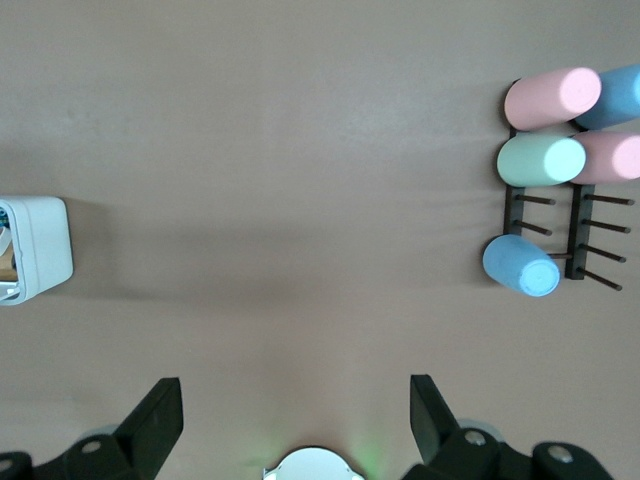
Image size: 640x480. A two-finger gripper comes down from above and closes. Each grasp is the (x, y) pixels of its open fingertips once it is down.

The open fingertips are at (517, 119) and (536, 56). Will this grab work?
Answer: No

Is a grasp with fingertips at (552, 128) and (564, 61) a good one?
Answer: Yes

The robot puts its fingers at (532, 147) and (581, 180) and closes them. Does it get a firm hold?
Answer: No

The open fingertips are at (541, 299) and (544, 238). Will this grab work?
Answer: Yes

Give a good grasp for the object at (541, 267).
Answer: [[544, 193], [570, 133]]

